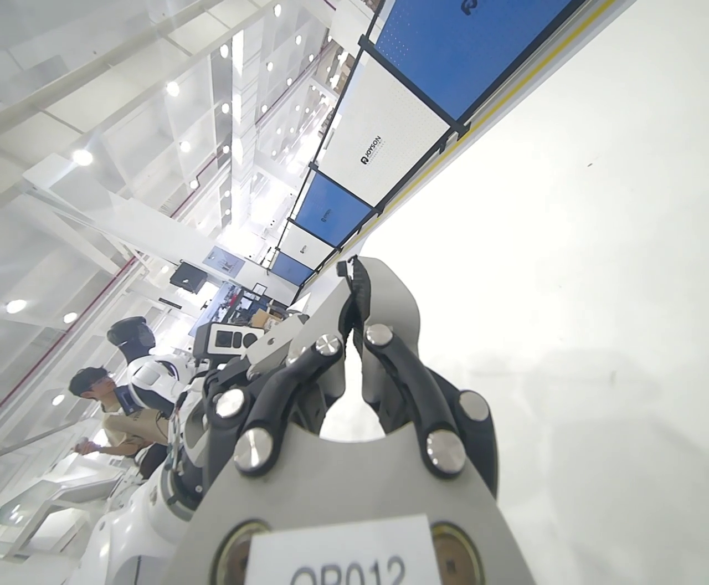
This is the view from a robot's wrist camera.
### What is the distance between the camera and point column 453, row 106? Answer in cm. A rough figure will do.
209cm.

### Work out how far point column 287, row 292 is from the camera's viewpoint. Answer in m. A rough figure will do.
5.68m.

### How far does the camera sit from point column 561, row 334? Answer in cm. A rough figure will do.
17cm.

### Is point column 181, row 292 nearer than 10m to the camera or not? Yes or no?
Yes.

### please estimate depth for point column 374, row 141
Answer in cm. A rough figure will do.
254cm.

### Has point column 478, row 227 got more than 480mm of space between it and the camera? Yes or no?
No.

